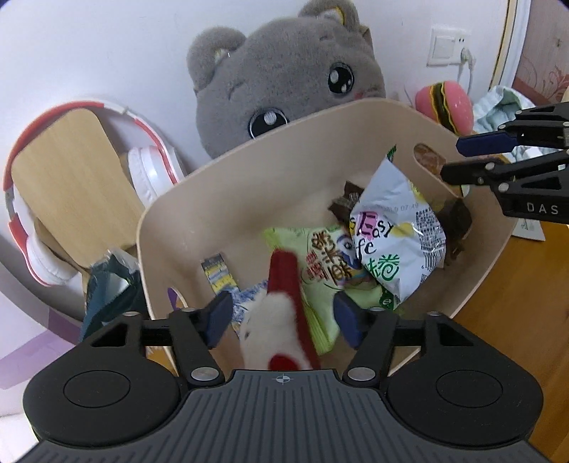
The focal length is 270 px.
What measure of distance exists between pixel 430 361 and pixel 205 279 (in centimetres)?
23.6

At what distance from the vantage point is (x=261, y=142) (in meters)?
0.217

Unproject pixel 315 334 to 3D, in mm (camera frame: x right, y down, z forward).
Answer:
(21, 67, 178)

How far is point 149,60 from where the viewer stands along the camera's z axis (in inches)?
7.09

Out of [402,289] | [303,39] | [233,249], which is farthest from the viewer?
[233,249]

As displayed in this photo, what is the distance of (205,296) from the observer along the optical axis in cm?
25.6

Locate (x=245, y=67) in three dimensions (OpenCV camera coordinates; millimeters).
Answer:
(-37, -157, 204)

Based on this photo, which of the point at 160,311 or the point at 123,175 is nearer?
the point at 160,311

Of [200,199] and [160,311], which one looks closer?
[160,311]

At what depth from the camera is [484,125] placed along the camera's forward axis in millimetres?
422

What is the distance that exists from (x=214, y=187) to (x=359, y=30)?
243mm

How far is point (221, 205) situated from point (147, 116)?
0.413ft

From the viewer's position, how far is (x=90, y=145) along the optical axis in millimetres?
190

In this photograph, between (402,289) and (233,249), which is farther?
(233,249)

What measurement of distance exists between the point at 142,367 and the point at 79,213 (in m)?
0.253

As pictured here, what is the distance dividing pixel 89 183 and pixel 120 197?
0.040m

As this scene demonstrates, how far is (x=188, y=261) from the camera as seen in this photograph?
0.823ft

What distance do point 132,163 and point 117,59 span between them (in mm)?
108

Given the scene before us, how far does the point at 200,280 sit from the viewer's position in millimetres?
261

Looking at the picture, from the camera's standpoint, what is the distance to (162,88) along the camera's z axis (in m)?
0.208

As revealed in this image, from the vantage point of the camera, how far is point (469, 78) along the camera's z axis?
0.384m

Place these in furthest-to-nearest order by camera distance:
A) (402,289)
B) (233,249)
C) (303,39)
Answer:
(233,249) > (303,39) > (402,289)

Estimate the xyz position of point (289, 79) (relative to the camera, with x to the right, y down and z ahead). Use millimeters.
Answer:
(3, -151, 220)
